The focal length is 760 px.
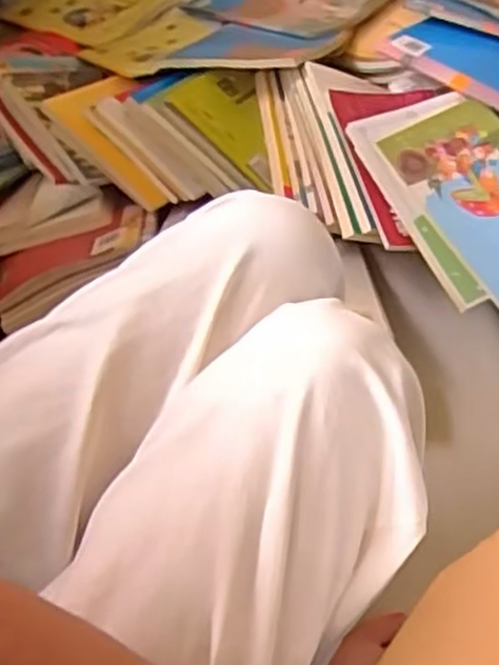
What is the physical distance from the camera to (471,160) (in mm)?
838

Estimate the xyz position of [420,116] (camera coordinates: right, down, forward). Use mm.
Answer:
(199, -246, 866)

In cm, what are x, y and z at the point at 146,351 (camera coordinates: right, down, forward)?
(-5.6, 1.2, 46.2)

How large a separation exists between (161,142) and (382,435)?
62.6 centimetres

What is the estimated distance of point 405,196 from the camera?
0.819m

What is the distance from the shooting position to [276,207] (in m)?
0.496

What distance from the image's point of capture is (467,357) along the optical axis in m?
0.838

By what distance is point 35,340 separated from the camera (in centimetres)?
49.3

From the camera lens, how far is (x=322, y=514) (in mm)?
391

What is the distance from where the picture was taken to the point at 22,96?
1004mm

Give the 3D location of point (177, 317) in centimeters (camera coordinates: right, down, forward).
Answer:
(-3.9, -0.8, 46.2)

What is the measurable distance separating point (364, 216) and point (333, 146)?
0.096m

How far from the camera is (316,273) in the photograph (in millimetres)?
477

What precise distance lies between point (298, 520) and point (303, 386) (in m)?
0.068

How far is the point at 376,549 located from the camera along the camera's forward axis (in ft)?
1.389

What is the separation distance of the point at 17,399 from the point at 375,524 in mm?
223

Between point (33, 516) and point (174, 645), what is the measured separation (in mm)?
129

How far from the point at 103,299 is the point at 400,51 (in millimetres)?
626
